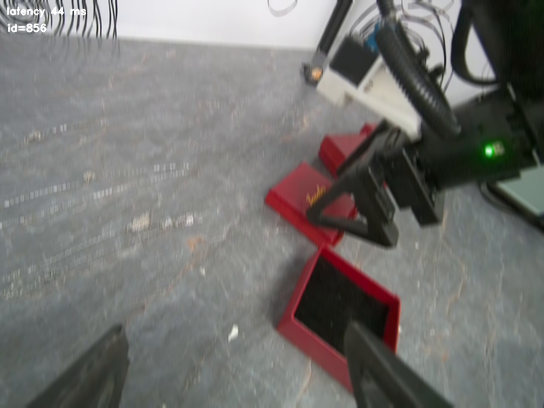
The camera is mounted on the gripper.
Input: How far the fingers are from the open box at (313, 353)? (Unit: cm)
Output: 14
